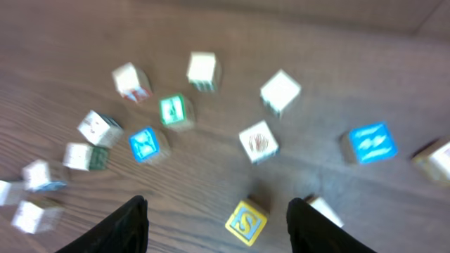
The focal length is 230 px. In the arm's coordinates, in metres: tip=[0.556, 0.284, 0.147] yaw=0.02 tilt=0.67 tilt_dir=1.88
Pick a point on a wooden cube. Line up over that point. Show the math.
Wooden cube: at (247, 221)
Going straight down, the gripper lands at: (256, 187)
Error right in the picture ≈ -0.007 m
Error up in the picture ≈ -0.029 m
Picture right, in the arm's axes = (cos(yaw), sin(yaw)) = (cos(0.02), sin(0.02)) = (1.000, 0.020)
Picture up, in the arm's axes = (-sin(yaw), cos(yaw)) = (-0.020, 1.000)
Move = error right × picture right + error up × picture up = -0.007 × (1.000, 0.020) + (-0.029) × (-0.020, 1.000) = (-0.006, -0.029) m
Target = tip + move = (0.556, 0.284) + (-0.006, -0.029) = (0.550, 0.255) m
Distance to move = √((-0.006)² + (-0.029)²) = 0.030 m
Lined up already (within 0.02 m)? 0.030 ≥ 0.02, so no
